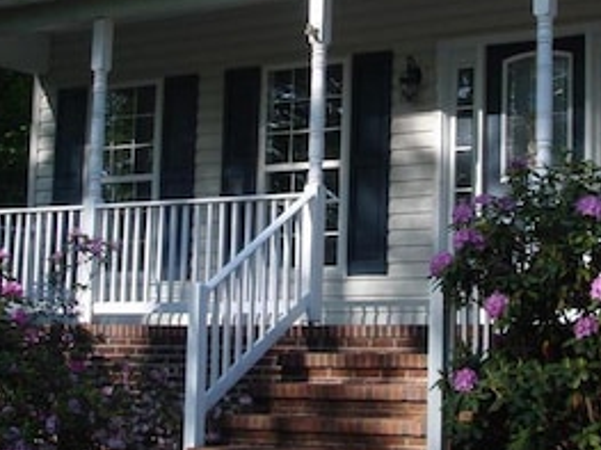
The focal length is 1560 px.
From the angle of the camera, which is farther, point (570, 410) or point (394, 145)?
point (394, 145)

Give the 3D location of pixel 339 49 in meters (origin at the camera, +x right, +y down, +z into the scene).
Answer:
(0.33, -1.51, 13.32)

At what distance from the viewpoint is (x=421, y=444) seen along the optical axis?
956 centimetres

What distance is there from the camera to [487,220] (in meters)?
9.02

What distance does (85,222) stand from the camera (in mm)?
12782

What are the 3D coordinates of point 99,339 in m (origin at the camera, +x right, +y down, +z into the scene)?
(-1.53, 0.86, 12.06)

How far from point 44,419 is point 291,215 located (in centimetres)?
227

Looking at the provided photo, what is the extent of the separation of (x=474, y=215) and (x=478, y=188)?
10.4 ft

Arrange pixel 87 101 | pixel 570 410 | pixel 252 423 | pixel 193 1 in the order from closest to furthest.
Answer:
pixel 570 410 → pixel 252 423 → pixel 193 1 → pixel 87 101

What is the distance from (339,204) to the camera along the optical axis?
42.8ft

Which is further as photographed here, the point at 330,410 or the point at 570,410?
the point at 330,410

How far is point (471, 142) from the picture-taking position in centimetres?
1254

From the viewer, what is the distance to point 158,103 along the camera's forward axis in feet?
47.7

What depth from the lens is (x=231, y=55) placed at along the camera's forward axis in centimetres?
1405

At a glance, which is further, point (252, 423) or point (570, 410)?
point (252, 423)

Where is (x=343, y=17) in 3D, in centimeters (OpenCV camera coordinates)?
(37, -178, 1324)

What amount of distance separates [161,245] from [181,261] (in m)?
0.22

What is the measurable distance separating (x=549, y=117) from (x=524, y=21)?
7.07ft

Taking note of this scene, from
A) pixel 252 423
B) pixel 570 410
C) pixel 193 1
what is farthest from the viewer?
pixel 193 1

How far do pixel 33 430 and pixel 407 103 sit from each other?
13.8ft

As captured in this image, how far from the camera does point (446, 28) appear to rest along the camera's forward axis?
41.6 ft

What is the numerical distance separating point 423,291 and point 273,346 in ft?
5.72

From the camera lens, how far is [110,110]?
48.9 ft
